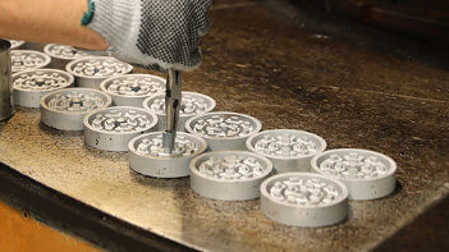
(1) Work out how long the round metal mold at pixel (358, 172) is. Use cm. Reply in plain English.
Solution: Best guess, 11 cm.
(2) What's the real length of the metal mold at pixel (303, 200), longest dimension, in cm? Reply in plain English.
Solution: Roughly 11 cm.
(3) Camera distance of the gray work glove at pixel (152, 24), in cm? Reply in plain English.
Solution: Roughly 166 cm from the viewpoint.
